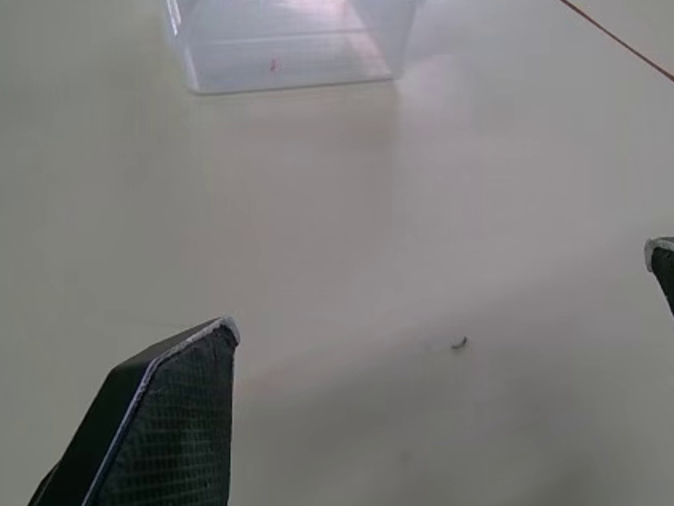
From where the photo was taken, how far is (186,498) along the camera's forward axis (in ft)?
0.25

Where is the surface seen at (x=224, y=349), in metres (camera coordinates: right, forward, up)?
(-0.018, 0.100, -0.015)

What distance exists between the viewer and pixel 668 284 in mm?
94

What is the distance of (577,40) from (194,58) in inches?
6.77

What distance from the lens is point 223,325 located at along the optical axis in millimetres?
101

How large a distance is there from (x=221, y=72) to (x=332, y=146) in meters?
0.05

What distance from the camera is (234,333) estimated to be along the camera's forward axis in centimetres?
10.6

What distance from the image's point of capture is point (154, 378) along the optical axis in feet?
0.25

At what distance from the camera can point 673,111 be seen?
0.825ft

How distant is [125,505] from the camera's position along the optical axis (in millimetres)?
64

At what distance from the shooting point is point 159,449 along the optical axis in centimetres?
7.2

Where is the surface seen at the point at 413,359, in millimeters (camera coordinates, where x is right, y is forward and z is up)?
(19, 158, -27)

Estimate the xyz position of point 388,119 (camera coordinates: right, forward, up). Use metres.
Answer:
(0.019, 0.234, 0.049)

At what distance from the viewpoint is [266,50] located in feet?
0.74
